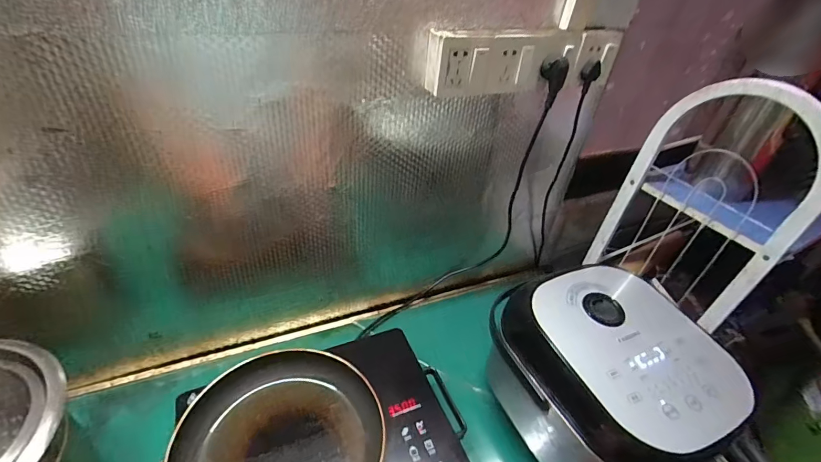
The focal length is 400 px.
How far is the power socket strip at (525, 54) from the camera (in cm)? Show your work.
Endpoints: (425, 62), (614, 62)
Physical span ≈ 30.4 cm
Span in pixels = 614 - 425 = 189 px
Distance = focal length · physical span / span in pixels = 400 · 30.4 / 189 = 64.3 cm
